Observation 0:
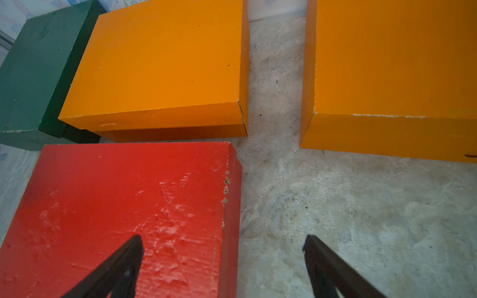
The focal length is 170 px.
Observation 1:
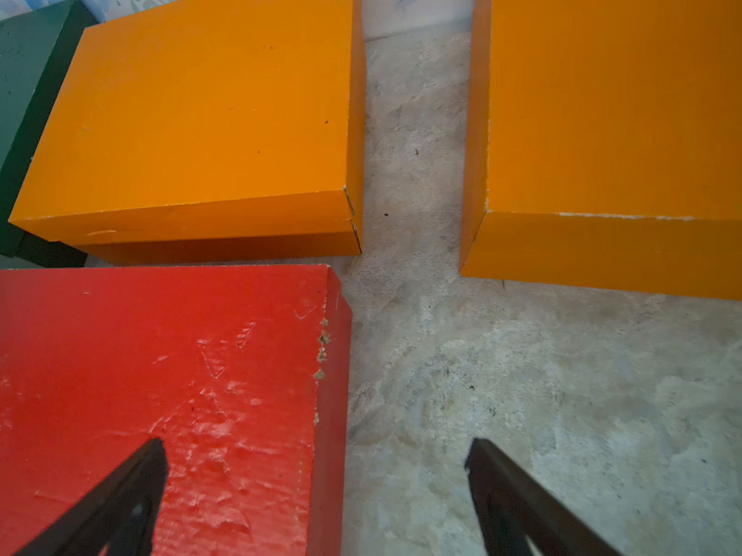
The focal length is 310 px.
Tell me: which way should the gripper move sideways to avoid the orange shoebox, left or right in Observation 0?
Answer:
Right.
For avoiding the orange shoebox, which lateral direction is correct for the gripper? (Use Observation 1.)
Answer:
Right.
